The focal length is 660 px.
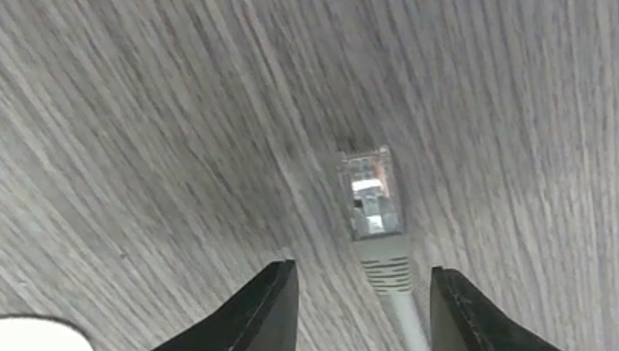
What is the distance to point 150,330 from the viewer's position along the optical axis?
160mm

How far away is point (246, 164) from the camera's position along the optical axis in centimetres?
14.2

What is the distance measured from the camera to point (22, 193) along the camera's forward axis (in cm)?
13.1

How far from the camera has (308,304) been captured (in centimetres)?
17.1

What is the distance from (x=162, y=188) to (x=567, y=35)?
0.096 m

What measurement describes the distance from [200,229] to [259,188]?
1.6 cm

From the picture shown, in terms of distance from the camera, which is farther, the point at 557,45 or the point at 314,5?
the point at 557,45

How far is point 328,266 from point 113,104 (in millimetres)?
67

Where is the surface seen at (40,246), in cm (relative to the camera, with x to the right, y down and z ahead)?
(-5.4, 1.5, 13.9)

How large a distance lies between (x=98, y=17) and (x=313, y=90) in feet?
0.140

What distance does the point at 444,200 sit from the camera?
0.164 metres

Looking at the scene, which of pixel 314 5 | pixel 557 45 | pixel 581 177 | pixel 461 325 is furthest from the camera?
pixel 581 177

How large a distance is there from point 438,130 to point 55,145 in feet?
0.264

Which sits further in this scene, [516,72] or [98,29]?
[516,72]

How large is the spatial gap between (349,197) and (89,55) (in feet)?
0.194

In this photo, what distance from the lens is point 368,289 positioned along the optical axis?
174 mm

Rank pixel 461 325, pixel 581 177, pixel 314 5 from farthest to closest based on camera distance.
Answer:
pixel 581 177 > pixel 314 5 > pixel 461 325

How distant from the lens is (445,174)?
0.159 meters

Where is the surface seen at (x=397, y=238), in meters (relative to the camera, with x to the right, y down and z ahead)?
(0.022, 0.016, 0.160)

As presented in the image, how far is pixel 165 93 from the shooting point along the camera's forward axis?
128 mm

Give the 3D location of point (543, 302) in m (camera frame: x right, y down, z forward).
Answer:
(0.074, 0.040, 0.201)

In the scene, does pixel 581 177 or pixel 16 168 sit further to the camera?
pixel 581 177

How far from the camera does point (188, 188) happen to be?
14.1 cm
